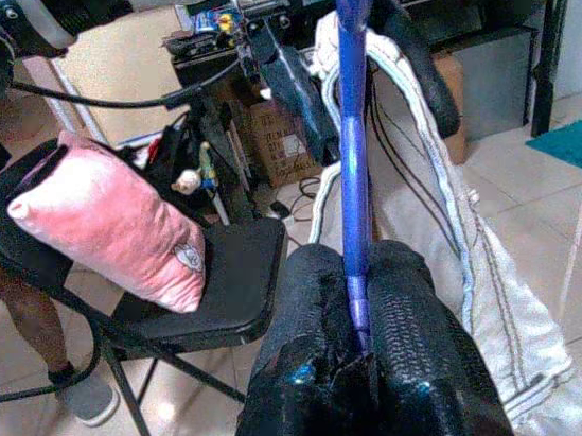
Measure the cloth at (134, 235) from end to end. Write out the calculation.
True size ≈ 34.9 cm
Endpoints: (46, 177), (204, 282)
Apparent size = sqrt((204 - 46)^2 + (282 - 177)^2) = 190 px
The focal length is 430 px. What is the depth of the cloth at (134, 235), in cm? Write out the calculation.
Distance from the camera = focal length * true size / apparent size = 430 * 34.9 / 190 = 79.0 cm
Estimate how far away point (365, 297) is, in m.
0.08
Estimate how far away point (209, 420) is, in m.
1.06
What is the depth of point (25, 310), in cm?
105.3
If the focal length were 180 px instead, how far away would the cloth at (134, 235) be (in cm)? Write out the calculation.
Distance from the camera = focal length * true size / apparent size = 180 * 34.9 / 190 = 33.1 cm
